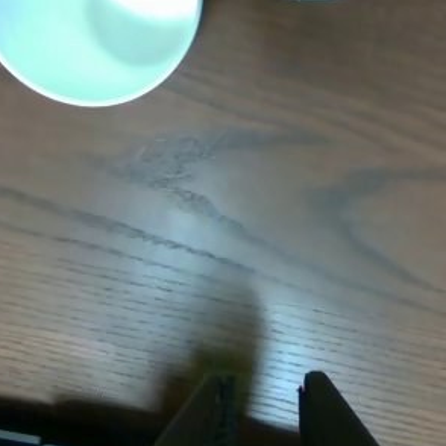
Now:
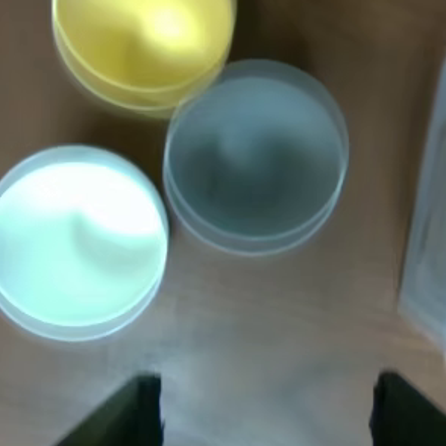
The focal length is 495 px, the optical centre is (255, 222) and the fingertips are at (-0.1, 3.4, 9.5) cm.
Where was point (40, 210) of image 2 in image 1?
out of view
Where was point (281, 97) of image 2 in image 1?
out of view
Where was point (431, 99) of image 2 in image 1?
out of view
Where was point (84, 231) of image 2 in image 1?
[100, 6]
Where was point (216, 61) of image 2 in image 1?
out of view
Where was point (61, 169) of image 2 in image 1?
out of view
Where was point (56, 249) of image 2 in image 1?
[64, 21]
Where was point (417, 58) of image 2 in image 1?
out of view
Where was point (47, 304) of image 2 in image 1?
[51, 78]
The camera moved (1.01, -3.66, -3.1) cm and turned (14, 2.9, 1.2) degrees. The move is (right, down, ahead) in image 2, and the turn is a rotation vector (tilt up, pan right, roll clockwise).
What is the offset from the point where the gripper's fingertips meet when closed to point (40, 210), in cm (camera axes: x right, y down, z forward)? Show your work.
In image 1: out of view, so can't triangulate
Estimated depth ≈ 24.0 cm
Right of the camera = (x − centre x) × depth / focal length = (40 − 255) × 24.0 / 495 = -10.4 cm
Down from the camera = (y − centre y) × depth / focal length = (210 − 222) × 24.0 / 495 = -0.6 cm
From the fingertips = (right, down, depth) − fingertips = (-10.4, -0.6, 24.0) − (-0.1, 3.4, 9.5) = (-10.3, -4.0, 14.5) cm
Between the fingers? no
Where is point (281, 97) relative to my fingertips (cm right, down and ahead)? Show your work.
In image 1: out of view, so can't triangulate
Estimated depth ≈ 24.0 cm
Right of the camera = (x − centre x) × depth / focal length = (281 − 255) × 24.0 / 495 = 1.3 cm
Down from the camera = (y − centre y) × depth / focal length = (97 − 222) × 24.0 / 495 = -6.1 cm
From the fingertips = (right, down, depth) − fingertips = (1.3, -6.1, 24.0) − (-0.1, 3.4, 9.5) = (1.4, -9.5, 14.5) cm
Between the fingers? no
